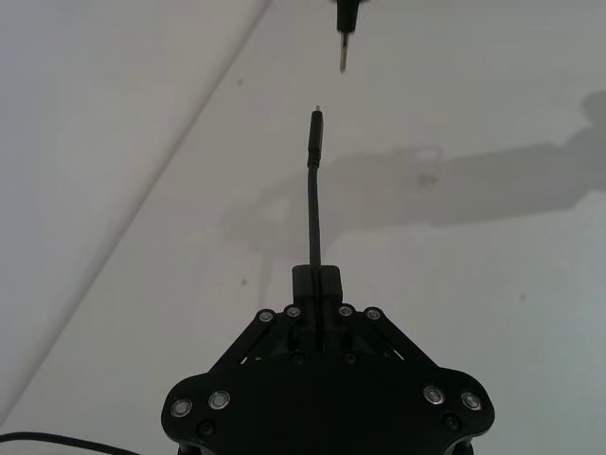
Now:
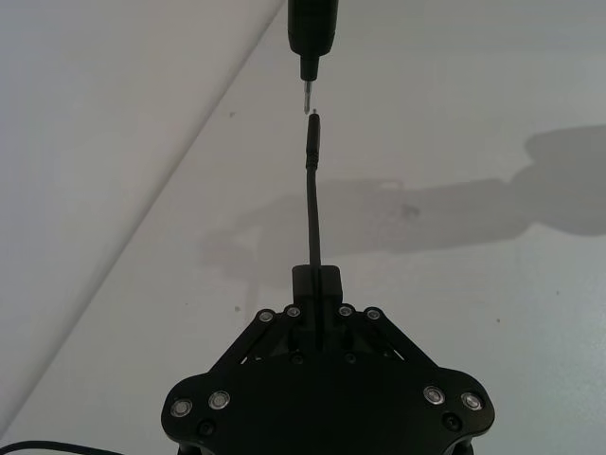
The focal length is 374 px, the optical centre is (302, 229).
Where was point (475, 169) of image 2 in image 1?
[497, 137]
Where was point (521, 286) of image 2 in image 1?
[545, 260]
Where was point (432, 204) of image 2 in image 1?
[450, 174]
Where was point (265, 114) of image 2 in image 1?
[274, 83]
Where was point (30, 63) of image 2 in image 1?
[27, 27]
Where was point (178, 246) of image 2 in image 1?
[184, 220]
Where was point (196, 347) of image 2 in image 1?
[201, 321]
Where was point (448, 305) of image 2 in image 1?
[466, 280]
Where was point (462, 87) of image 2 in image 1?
[484, 51]
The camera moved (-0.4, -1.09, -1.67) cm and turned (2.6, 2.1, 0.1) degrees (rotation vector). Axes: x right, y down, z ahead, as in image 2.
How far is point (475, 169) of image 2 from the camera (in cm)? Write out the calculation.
Match in image 1: (497, 137)
Lens distortion: small
With the camera's turn undone = (497, 137) rotated by (-2.6, -2.1, -0.1) degrees = (478, 156)
Disparity in y = 156 - 169 = -13 px
Pixels from centre = 156 - 229 = -73 px
Depth = (focal length * move down - pixels from centre * move ahead) / disparity = (374 * (-1.09) - (-73) * (-1.67)) / (-13) = (-407.66 - 121.91) / (-13) = -529.57 / (-13) = 40.7 cm
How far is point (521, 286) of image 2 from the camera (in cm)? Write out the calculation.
Match in image 1: (545, 260)
Lens distortion: small
With the camera's turn undone = (545, 260) rotated by (-2.6, -2.1, -0.1) degrees = (527, 276)
Disparity in y = 276 - 286 = -10 px
Pixels from centre = 276 - 229 = 47 px
Depth = (focal length * move down - pixels from centre * move ahead) / disparity = (374 * (-1.09) - 47 * (-1.67)) / (-10) = (-407.66 - (-78.49)) / (-10) = -329.17 / (-10) = 32.9 cm
